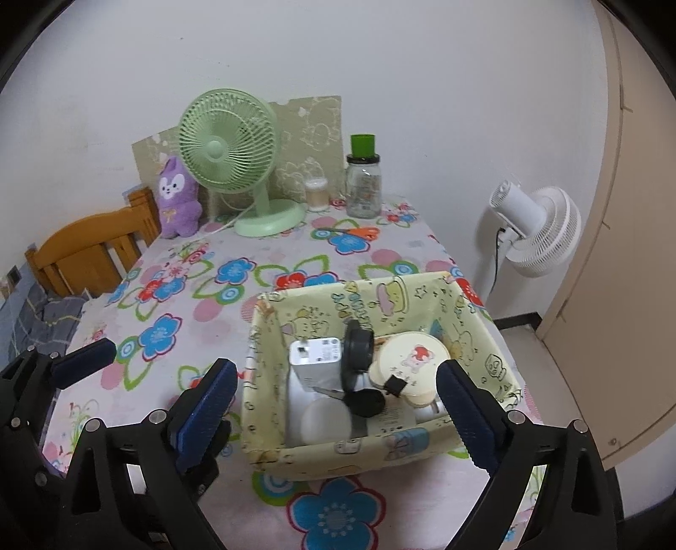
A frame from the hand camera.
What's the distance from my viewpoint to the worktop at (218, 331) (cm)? 33.6 centimetres.
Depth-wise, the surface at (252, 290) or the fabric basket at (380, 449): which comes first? The fabric basket at (380, 449).
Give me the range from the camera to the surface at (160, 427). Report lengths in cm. 6.0 centimetres.
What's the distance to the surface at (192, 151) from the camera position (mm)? 379 millimetres.
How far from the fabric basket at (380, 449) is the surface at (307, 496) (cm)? 11.5 centimetres.
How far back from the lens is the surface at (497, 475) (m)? 0.044 metres.
